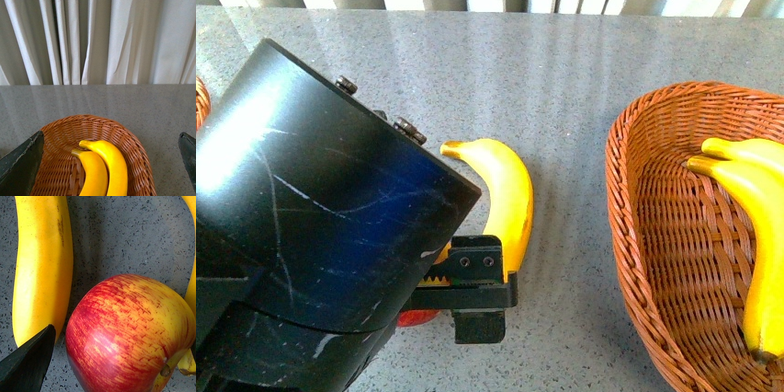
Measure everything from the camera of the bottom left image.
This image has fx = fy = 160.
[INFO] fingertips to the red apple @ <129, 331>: 33 millimeters.
